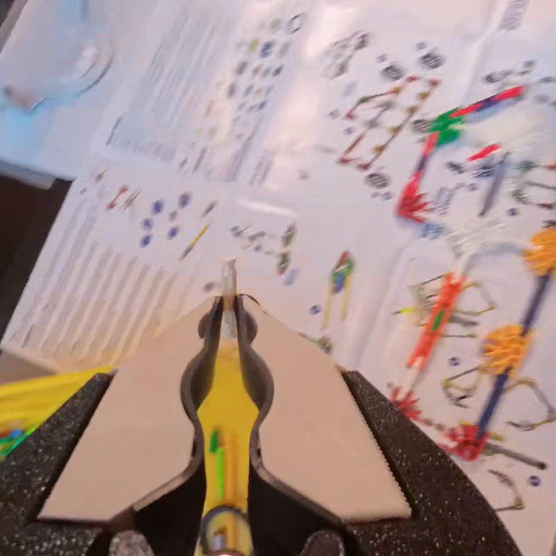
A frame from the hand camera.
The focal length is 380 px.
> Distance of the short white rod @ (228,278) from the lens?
~15 cm
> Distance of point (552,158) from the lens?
~32 cm
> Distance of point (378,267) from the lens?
~30 cm
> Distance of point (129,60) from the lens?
~38 cm
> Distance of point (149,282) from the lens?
~30 cm
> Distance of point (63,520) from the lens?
~5 cm
